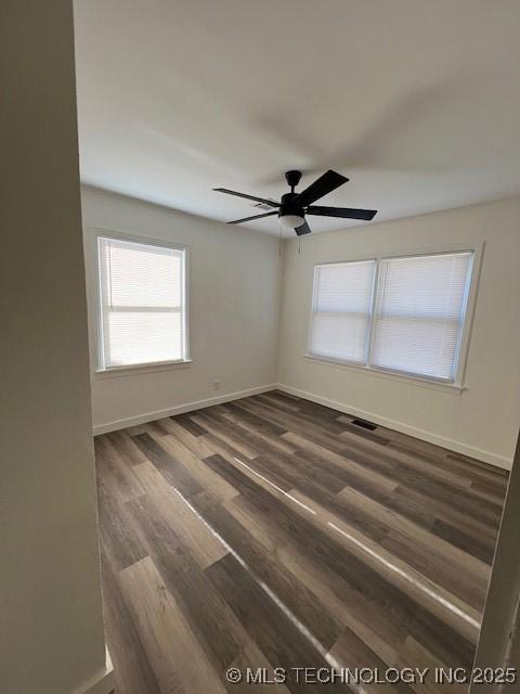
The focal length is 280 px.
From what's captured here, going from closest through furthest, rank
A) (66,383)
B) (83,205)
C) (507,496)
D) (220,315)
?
(507,496), (66,383), (83,205), (220,315)

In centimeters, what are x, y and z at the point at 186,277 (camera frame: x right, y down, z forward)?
(-92, -88, 355)

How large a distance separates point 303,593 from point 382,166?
281 cm

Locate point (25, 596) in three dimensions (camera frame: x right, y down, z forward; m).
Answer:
(-0.73, 0.78, 0.89)

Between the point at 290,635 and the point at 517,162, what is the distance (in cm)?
317

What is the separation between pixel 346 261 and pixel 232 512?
3.25 meters

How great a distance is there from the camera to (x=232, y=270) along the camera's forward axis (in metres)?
4.00

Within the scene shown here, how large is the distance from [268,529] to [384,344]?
257 centimetres

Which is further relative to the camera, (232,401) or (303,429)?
(232,401)

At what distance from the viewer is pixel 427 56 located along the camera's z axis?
121 centimetres

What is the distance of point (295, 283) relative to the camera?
14.8 ft

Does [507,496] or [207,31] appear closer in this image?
[507,496]

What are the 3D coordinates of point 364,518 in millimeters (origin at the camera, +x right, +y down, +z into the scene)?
(751, 1233, 2029)

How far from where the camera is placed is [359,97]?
57.4 inches

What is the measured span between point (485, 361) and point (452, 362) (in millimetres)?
291

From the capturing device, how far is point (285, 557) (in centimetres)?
169

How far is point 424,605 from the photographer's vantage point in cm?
146

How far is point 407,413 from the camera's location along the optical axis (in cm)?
338

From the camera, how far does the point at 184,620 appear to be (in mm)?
1344

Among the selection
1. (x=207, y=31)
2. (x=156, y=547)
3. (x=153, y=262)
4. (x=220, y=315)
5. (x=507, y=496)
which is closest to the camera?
(x=507, y=496)

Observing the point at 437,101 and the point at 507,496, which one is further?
the point at 437,101

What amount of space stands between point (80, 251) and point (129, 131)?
1470 mm

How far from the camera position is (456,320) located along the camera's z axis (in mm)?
2975
